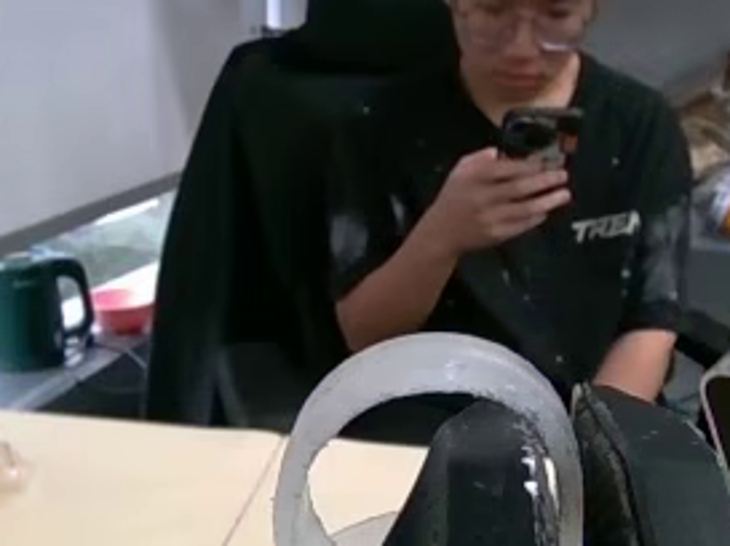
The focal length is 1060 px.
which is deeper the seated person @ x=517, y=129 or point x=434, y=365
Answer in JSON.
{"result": "seated person @ x=517, y=129"}

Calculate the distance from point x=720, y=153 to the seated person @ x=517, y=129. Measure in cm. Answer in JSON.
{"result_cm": 73}

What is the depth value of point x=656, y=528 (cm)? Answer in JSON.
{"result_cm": 7}

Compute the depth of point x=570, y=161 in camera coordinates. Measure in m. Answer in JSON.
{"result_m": 1.14}

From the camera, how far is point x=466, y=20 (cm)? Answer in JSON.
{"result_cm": 107}

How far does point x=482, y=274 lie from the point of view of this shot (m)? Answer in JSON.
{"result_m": 1.12}

